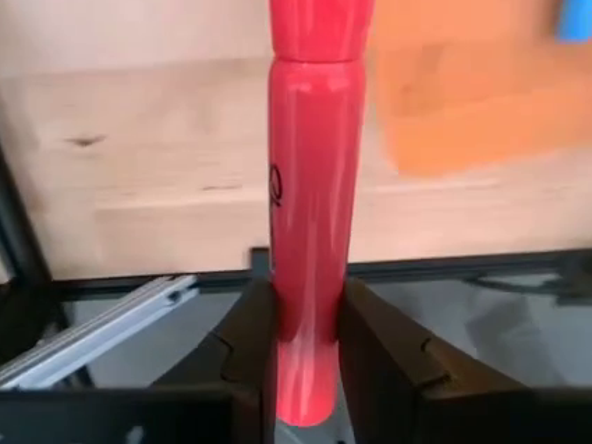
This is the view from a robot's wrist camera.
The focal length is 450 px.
the point at <510, 29> depth estimate ... 26.1 centimetres
the point at <571, 368> depth estimate ... 40.8 centimetres
the point at <587, 138> depth estimate ... 29.7 centimetres
the point at <545, 41> depth estimate ... 26.5 centimetres
the point at <438, 7> depth estimate ... 25.3 centimetres
